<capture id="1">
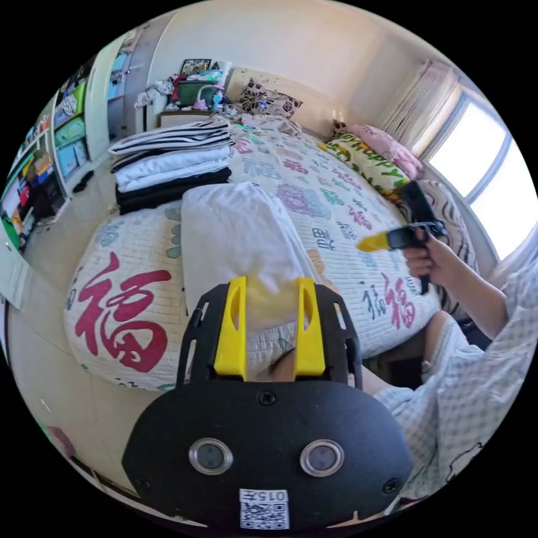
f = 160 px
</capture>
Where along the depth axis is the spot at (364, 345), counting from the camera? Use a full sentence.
Looking through the camera, the spot at (364, 345) is about 36.3 centimeters away.
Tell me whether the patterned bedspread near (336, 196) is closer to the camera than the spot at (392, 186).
yes
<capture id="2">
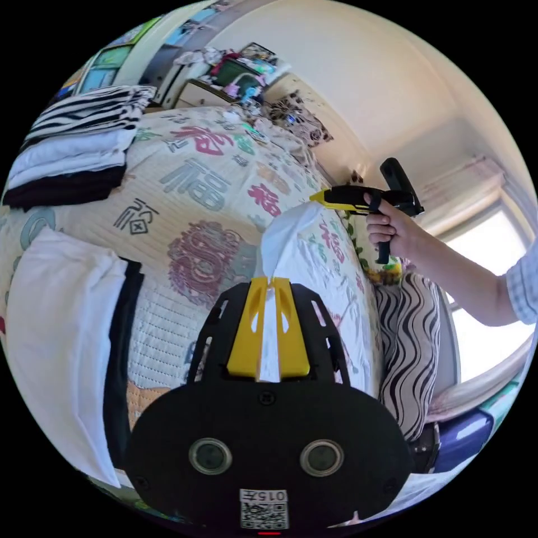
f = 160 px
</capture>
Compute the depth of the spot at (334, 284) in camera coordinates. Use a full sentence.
Along the camera's viewing axis, the spot at (334, 284) is 60.2 centimeters out.
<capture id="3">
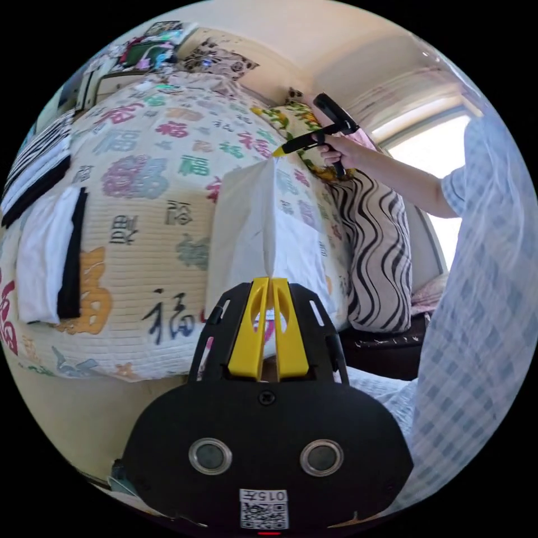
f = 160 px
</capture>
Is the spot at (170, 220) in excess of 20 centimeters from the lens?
yes
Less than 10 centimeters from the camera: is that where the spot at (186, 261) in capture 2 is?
no
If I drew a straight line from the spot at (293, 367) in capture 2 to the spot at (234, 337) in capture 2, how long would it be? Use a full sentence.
The spot at (293, 367) in capture 2 and the spot at (234, 337) in capture 2 sit about 3.2 centimeters from each other.
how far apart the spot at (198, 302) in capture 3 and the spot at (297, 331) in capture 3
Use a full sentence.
The spot at (198, 302) in capture 3 and the spot at (297, 331) in capture 3 sit about 33.2 centimeters from each other.
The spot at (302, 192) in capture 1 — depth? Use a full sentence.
The distance from the camera to the spot at (302, 192) in capture 1 comes out to 56.4 centimeters.
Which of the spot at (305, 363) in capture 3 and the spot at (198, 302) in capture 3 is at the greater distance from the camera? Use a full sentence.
Depth comparison of the spot at (305, 363) in capture 3 and the spot at (198, 302) in capture 3: the farther is the spot at (198, 302) in capture 3.
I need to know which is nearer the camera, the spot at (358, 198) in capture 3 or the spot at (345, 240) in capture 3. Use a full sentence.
Of the spot at (358, 198) in capture 3 and the spot at (345, 240) in capture 3, the camera is closer to the spot at (358, 198) in capture 3.
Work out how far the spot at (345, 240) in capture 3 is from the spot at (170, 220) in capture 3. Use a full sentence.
The distance from the spot at (345, 240) in capture 3 to the spot at (170, 220) in capture 3 is 106.1 centimeters.
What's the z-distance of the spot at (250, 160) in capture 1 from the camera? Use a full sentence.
Looking through the camera, the spot at (250, 160) in capture 1 is about 59.7 centimeters away.
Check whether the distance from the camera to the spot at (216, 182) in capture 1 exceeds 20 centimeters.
yes
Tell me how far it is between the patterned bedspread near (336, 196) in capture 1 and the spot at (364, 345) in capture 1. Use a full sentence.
The direct distance between the patterned bedspread near (336, 196) in capture 1 and the spot at (364, 345) in capture 1 works out to 63.9 centimeters.
